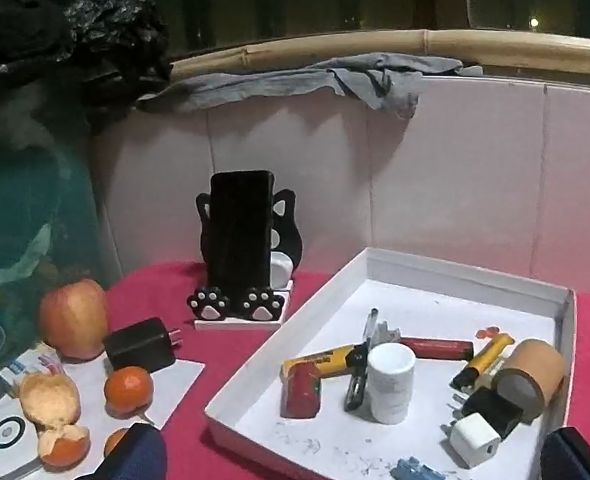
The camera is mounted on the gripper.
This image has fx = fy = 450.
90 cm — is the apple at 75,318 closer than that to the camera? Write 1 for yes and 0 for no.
1

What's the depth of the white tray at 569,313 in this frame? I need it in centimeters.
40.1 cm from the camera.

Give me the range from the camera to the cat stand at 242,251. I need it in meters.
I'd estimate 0.494 m.

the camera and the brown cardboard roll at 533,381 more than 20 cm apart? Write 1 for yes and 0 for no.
1

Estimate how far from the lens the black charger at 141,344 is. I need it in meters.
Close to 0.410 m.

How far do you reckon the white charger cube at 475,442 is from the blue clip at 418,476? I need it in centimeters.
approx 4.7 cm

